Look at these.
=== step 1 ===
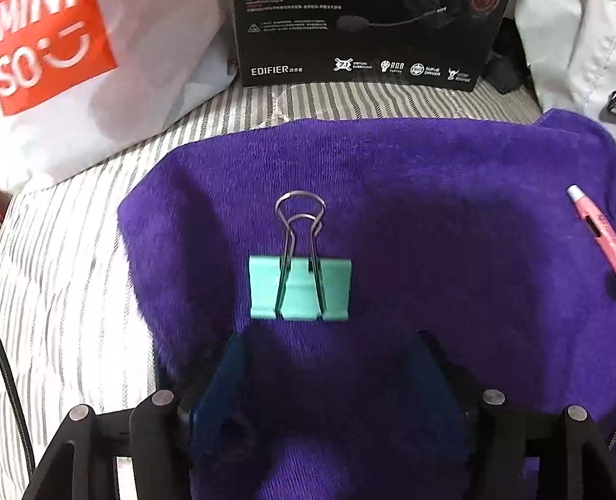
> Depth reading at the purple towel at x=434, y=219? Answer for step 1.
154 millimetres
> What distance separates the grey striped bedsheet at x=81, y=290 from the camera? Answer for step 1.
142 millimetres
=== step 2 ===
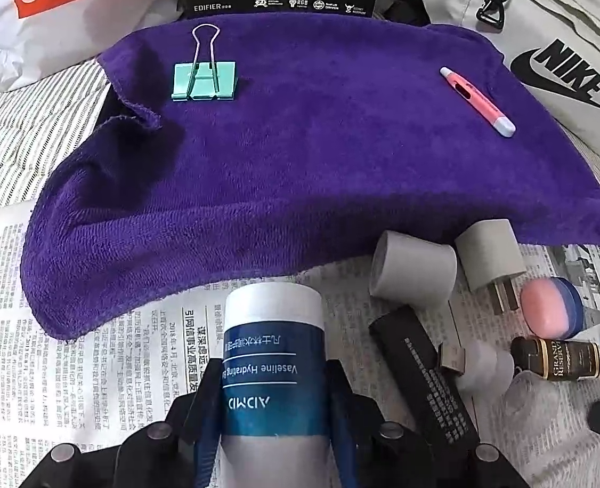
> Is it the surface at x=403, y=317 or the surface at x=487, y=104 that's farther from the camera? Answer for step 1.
the surface at x=487, y=104
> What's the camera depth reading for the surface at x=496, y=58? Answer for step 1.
236 millimetres
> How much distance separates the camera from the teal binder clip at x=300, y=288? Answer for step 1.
123 millimetres
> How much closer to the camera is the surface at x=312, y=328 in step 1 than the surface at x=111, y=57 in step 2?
48 millimetres
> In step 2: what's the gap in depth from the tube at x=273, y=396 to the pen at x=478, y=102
143 millimetres
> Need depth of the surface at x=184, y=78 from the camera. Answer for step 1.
175 millimetres
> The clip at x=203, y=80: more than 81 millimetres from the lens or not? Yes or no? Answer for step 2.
yes
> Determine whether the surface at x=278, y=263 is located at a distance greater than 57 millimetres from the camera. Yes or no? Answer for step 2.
yes
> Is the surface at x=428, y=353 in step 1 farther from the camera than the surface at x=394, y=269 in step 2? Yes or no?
no
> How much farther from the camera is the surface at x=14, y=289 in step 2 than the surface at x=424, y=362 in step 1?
25 millimetres
